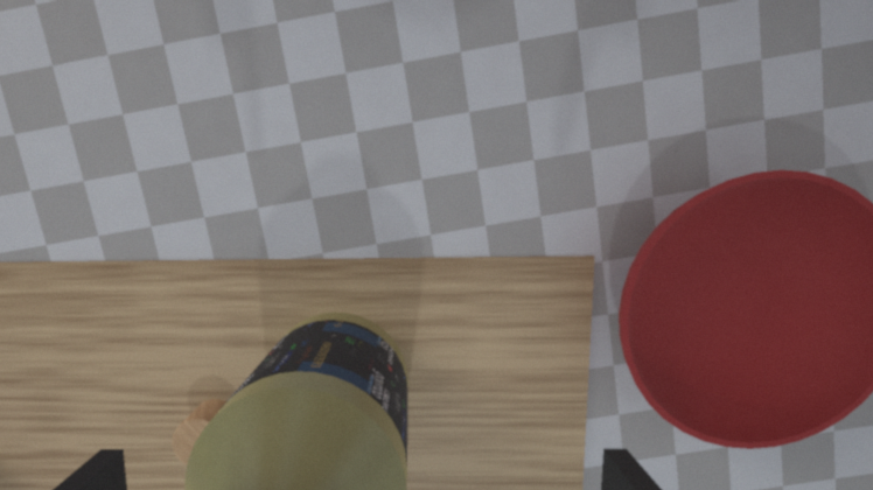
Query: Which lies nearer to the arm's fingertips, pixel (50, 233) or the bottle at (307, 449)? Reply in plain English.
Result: It's the bottle at (307, 449) that's closer.
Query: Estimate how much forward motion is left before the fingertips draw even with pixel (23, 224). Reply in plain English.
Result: I'd say 13.8 cm.
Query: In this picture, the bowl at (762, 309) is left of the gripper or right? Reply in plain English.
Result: Right!
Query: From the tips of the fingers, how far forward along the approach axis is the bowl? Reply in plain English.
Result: Estimated 13.0 cm.
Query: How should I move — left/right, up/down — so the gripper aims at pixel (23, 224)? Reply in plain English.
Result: 17.4 cm to the left and 5.2 cm up.
